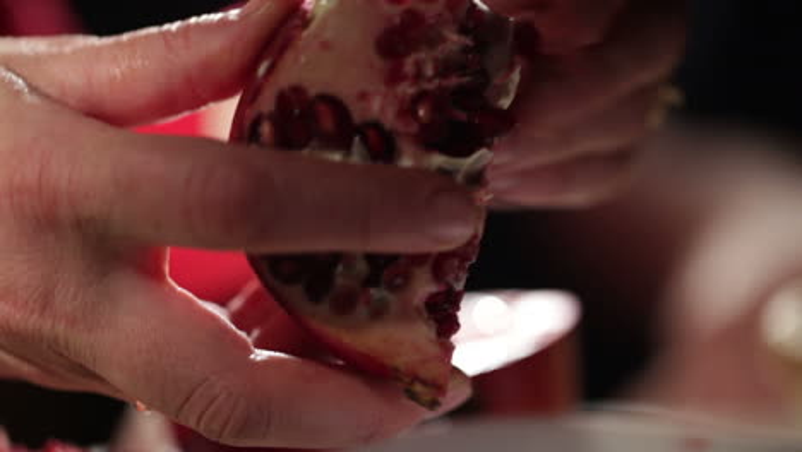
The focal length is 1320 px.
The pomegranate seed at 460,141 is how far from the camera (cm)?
22.4 cm
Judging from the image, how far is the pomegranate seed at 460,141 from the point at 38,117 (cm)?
7.0 cm
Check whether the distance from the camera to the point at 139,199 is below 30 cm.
yes
